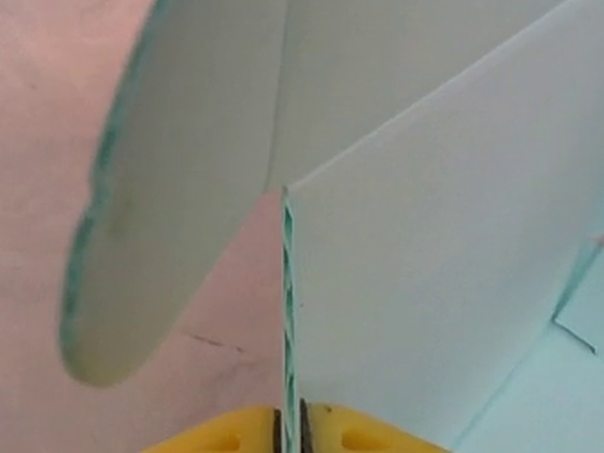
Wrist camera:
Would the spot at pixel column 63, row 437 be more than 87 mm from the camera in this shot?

yes

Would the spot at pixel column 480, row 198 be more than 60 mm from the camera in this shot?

yes

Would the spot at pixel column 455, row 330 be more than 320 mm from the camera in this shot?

no

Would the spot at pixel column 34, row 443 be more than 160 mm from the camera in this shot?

yes

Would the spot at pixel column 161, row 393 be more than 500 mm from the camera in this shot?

no

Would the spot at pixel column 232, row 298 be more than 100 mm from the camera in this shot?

yes

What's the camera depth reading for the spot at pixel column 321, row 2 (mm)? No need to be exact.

approx. 75 mm

